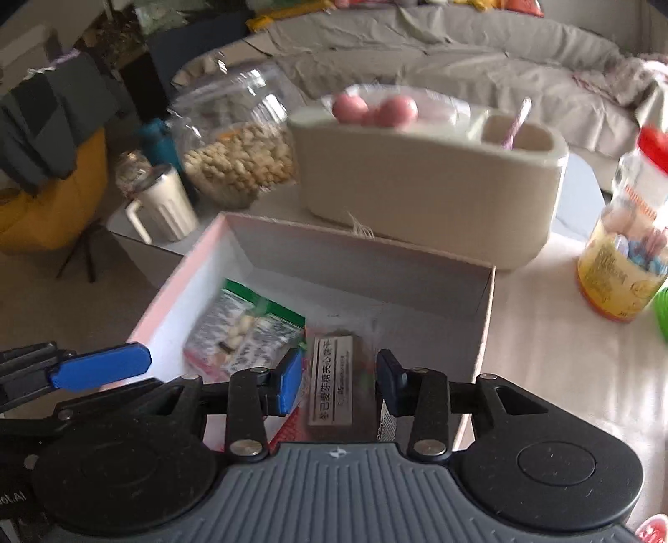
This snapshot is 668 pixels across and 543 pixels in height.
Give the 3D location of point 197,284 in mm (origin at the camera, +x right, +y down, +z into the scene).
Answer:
(-106, 1, 217)

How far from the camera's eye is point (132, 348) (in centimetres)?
13.8

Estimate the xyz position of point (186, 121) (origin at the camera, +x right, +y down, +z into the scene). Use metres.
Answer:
(-0.296, -0.313, 0.493)

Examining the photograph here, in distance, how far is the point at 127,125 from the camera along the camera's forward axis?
1617 mm

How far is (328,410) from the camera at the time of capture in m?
0.168

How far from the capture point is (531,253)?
0.220m

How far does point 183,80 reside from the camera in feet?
4.628

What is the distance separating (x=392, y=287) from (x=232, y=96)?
467mm

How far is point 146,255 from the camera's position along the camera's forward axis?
64.9 cm

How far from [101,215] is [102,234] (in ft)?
0.512

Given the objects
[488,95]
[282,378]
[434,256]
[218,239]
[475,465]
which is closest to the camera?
[475,465]

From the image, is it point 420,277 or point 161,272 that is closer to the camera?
point 420,277

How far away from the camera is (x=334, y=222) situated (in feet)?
0.942

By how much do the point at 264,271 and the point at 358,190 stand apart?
101 millimetres

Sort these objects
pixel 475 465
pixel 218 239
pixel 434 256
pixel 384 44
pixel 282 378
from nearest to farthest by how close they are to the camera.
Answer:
1. pixel 475 465
2. pixel 282 378
3. pixel 434 256
4. pixel 218 239
5. pixel 384 44

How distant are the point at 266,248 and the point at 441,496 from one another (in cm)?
21.1

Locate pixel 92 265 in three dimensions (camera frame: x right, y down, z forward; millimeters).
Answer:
(-1282, -90, 1242)

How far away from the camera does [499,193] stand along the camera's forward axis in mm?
182

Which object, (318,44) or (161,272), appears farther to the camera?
(318,44)

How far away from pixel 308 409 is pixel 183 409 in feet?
0.388

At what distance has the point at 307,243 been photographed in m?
0.205

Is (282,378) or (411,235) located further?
(411,235)

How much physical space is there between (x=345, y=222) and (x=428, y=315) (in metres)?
0.119
